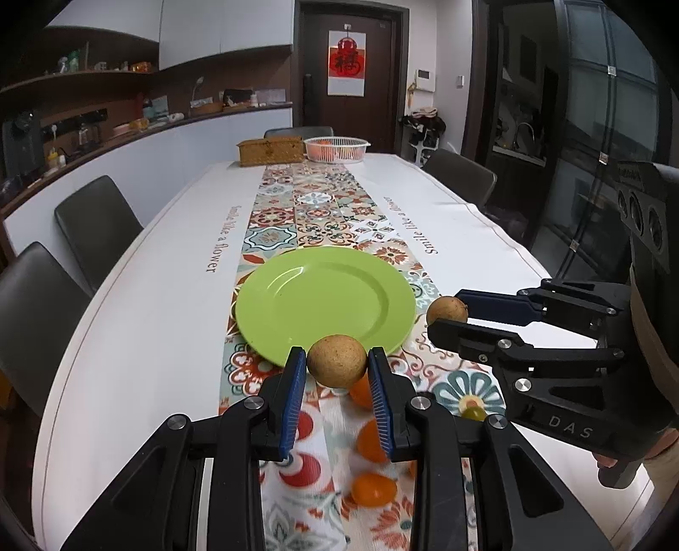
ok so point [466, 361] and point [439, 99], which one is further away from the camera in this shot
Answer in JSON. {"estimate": "point [439, 99]"}
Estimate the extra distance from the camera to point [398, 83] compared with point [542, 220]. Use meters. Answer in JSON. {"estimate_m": 0.61}
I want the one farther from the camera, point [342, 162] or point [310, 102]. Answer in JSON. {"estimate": "point [310, 102]"}
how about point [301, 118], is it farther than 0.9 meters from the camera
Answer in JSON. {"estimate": true}
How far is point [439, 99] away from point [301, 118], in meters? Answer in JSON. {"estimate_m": 1.21}
